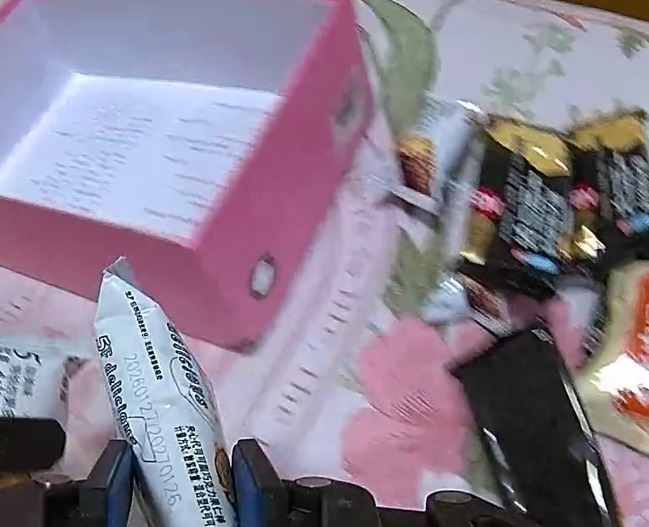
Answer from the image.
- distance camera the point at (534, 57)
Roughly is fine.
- about 0.45 metres
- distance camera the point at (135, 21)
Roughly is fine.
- about 0.45 metres
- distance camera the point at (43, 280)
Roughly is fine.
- about 0.40 metres
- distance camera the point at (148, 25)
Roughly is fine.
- about 0.45 metres
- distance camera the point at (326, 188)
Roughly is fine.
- about 0.40 metres
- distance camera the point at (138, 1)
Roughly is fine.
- about 0.43 metres
